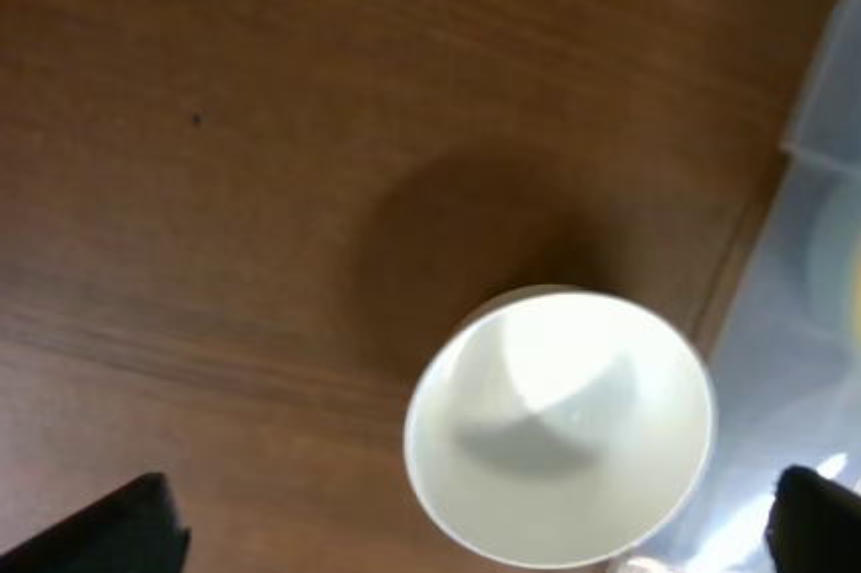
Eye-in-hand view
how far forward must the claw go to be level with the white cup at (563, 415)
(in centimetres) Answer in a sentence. The fingertips would draw level with the white cup at (563, 415) after a forward move of 16.9cm.
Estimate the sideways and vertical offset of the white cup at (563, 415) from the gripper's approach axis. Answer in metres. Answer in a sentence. The alignment correction needed for the white cup at (563, 415) in the end effector's frame is 0.037m right and 0.117m down.
